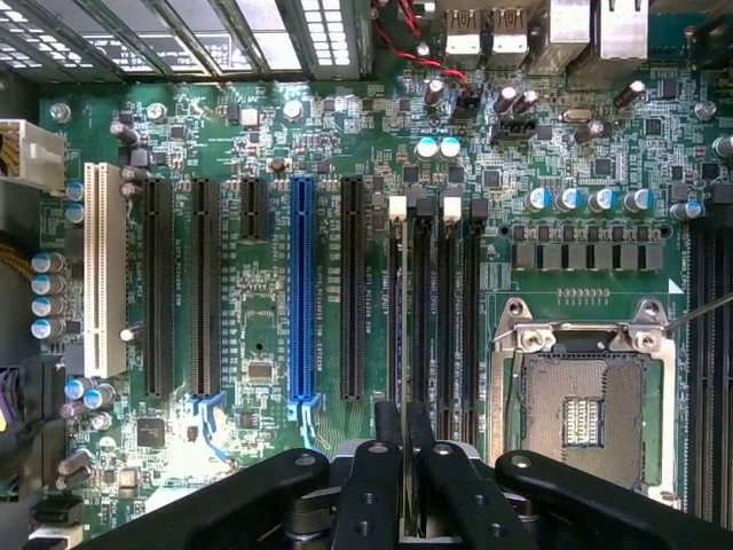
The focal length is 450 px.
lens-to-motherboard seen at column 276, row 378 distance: 19.1 centimeters
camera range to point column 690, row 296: 18.5 centimeters
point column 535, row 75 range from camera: 18.5 centimeters
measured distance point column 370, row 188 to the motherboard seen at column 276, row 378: 8.9 centimeters
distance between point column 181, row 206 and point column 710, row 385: 23.1 centimeters
